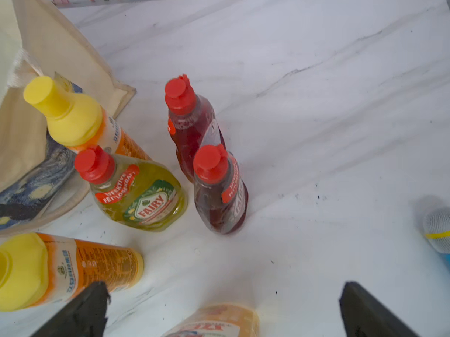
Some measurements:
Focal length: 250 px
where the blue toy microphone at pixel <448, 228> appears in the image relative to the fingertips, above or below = above
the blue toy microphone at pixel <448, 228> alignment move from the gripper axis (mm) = right: 274 and down: 119
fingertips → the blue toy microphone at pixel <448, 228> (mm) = 345
